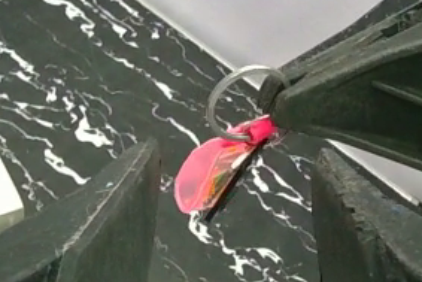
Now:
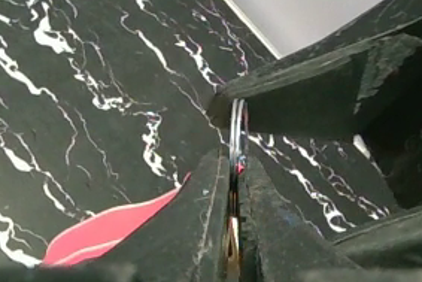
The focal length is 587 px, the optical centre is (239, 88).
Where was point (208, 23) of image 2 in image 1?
[234, 102]
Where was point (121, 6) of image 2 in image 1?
[151, 99]
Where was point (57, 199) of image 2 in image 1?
hidden
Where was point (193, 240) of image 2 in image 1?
on the gripper
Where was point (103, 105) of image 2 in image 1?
hidden
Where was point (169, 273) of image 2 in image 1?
on the gripper
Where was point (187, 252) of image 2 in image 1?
on the gripper
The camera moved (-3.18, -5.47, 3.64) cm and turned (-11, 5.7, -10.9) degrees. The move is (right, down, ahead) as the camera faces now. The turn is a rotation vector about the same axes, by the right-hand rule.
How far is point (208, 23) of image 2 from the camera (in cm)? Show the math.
Same point in image 1: (234, 102)
Lens distortion: small
Without the rotation = (234, 102) rotated by (11, -5.7, 10.9) degrees = (183, -18)
Disparity in y = -18 − 23 = -41 px
Pixels from centre = -18 − 88 = -106 px
Depth = (focal length × move down − pixels from centre × move ahead) / disparity = (587 × (-5.47) − (-106) × 3.64) / (-41) = (-3210.89 − (-385.84)) / (-41) = -2825.05 / (-41) = 68.9 cm
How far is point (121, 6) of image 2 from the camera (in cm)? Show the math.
Same point in image 1: (151, 99)
Lens distortion: small
Without the rotation = (151, 99) rotated by (11, -5.7, 10.9) degrees = (99, -38)
Disparity in y = -38 − 6 = -44 px
Pixels from centre = -38 − 88 = -126 px
Depth = (focal length × move down − pixels from centre × move ahead) / disparity = (587 × (-5.47) − (-126) × 3.64) / (-44) = (-3210.89 − (-458.64)) / (-44) = -2752.25 / (-44) = 62.6 cm
